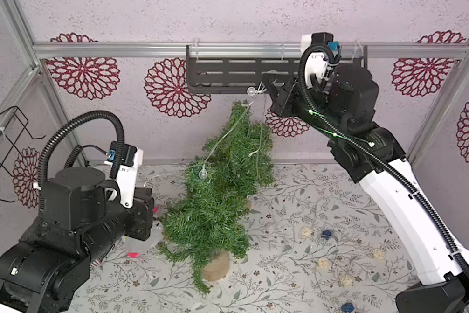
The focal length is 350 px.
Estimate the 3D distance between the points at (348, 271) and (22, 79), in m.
1.02
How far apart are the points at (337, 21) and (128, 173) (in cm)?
71.9
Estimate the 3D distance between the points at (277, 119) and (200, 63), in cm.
33.2
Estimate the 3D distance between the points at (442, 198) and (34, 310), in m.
1.17
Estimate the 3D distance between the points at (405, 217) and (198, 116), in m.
0.79
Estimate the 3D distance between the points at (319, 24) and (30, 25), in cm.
75.8
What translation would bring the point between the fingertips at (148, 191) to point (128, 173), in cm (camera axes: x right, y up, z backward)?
-0.3, 2.7, 10.7
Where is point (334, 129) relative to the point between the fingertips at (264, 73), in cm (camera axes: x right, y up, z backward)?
10.6, -12.8, 10.2
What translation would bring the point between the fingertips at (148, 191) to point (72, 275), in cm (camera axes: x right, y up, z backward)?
-3.1, -9.8, 22.7
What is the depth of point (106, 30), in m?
0.92
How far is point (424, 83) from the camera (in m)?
1.05
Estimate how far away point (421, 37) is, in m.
0.95
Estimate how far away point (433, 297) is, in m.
0.47
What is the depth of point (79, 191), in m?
0.40
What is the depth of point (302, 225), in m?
1.06
